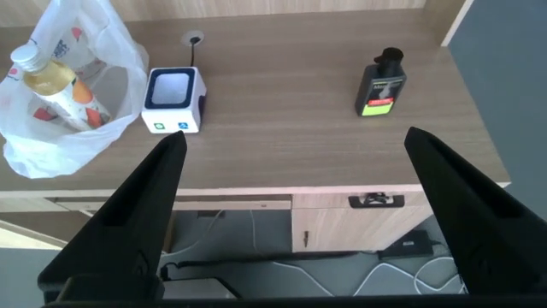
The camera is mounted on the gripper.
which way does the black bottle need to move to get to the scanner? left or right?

left

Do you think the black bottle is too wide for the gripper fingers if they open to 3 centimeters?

yes

